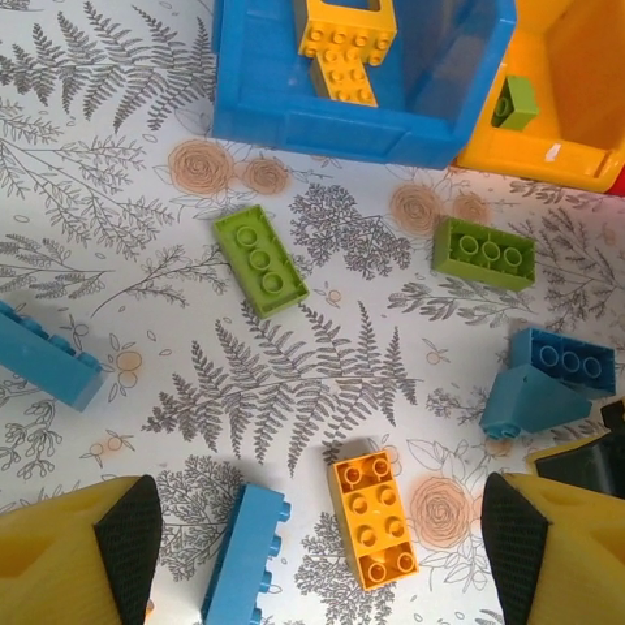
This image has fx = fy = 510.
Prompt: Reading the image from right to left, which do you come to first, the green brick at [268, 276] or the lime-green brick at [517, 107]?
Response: the lime-green brick

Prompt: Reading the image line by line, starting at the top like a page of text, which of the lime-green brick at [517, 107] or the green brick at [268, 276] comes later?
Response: the green brick

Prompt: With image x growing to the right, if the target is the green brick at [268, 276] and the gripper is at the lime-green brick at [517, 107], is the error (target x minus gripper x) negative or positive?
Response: negative

